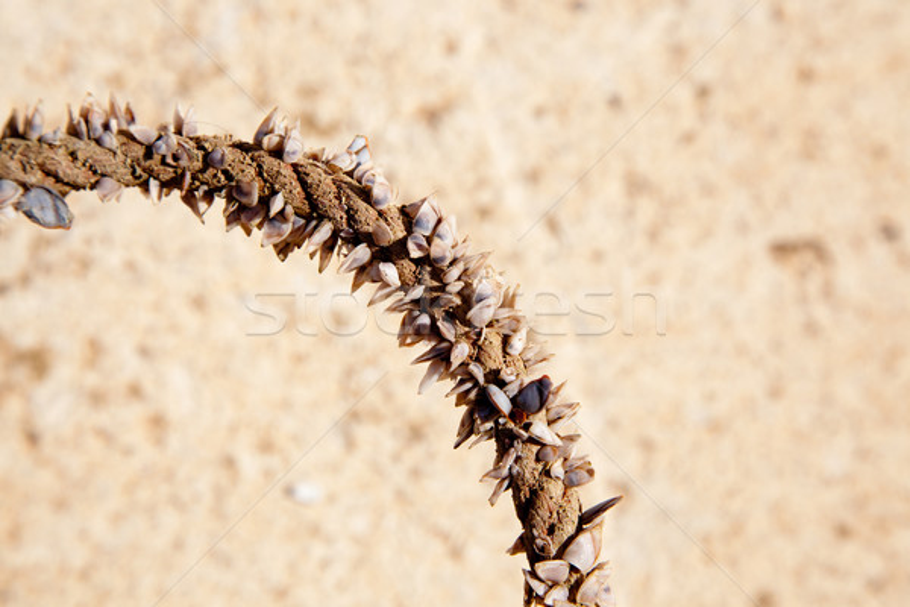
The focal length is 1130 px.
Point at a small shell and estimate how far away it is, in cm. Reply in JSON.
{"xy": [46, 208], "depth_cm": 42.0}
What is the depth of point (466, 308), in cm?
44.9
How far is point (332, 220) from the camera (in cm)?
44.6
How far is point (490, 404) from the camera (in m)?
0.455
